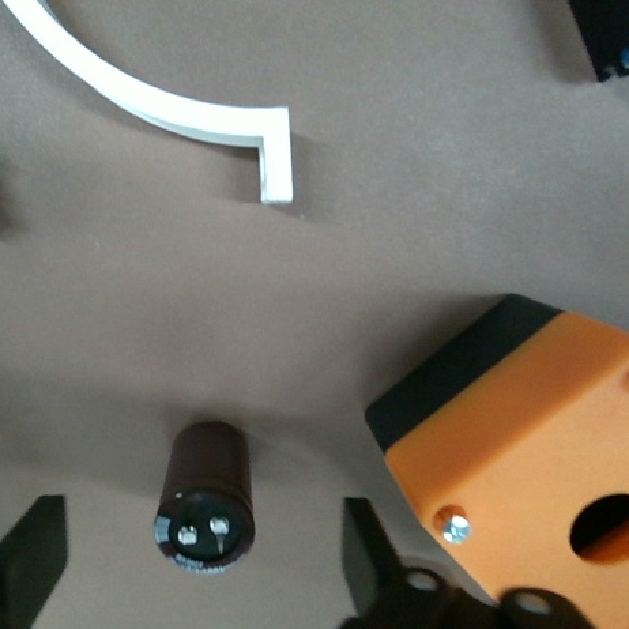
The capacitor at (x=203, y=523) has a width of 2.7 cm.
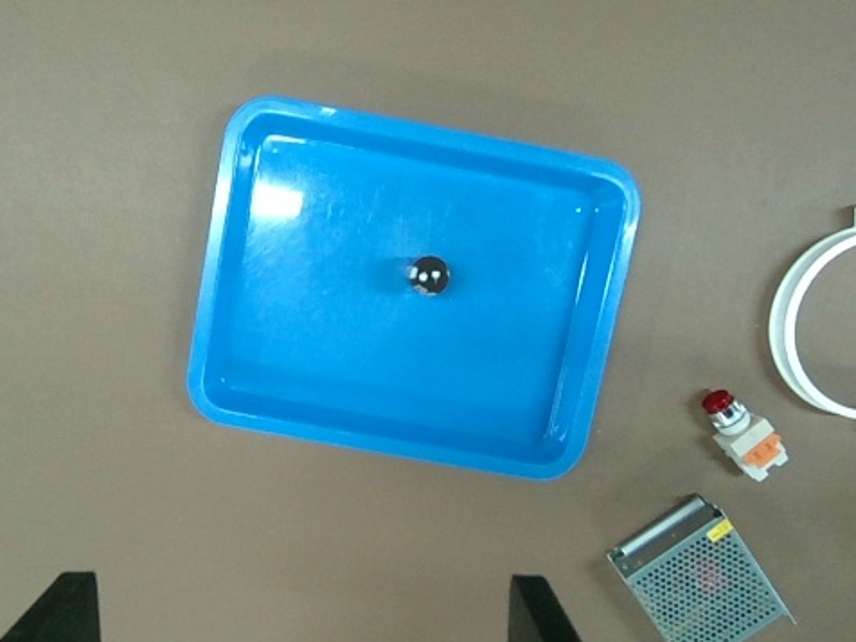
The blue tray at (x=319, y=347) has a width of 33.1 cm.
